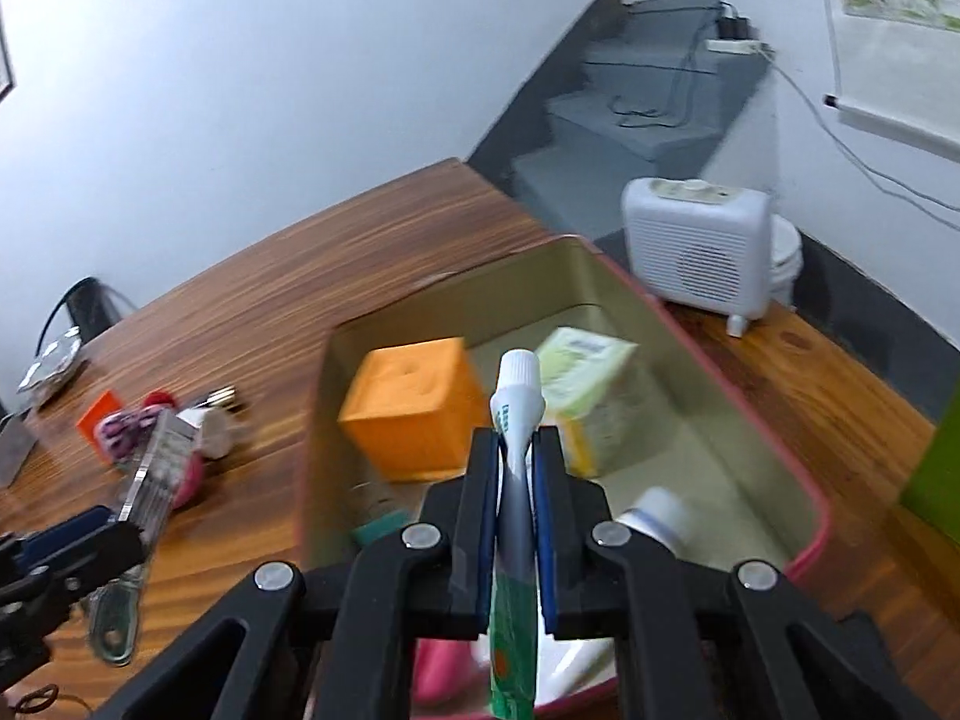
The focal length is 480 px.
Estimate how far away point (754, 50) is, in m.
0.992
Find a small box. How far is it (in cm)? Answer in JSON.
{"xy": [414, 404], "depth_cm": 21.7}
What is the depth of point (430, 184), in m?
0.709
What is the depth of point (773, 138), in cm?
112.5
